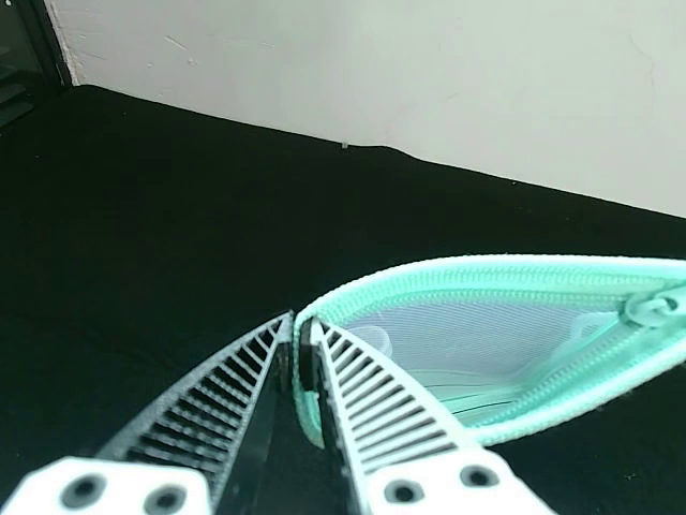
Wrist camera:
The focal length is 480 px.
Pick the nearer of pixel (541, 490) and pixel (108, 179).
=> pixel (541, 490)
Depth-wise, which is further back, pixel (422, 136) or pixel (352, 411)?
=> pixel (422, 136)
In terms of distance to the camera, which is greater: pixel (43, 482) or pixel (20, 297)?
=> pixel (20, 297)
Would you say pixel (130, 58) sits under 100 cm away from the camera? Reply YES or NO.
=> YES
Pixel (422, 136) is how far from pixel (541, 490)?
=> 34.2 cm
